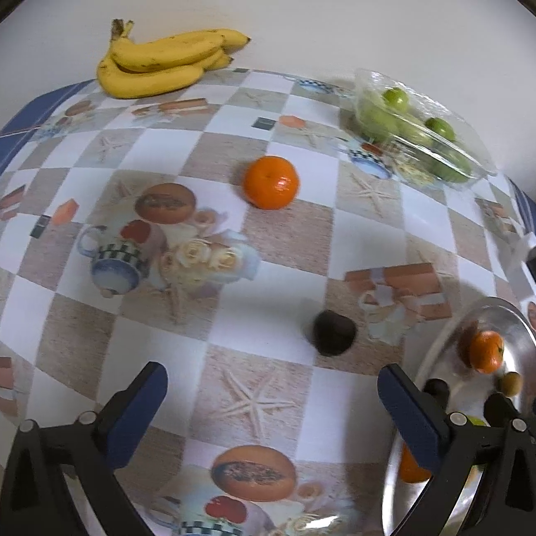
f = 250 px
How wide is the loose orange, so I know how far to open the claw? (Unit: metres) 0.041 m.
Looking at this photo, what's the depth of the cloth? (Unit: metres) 0.161 m.
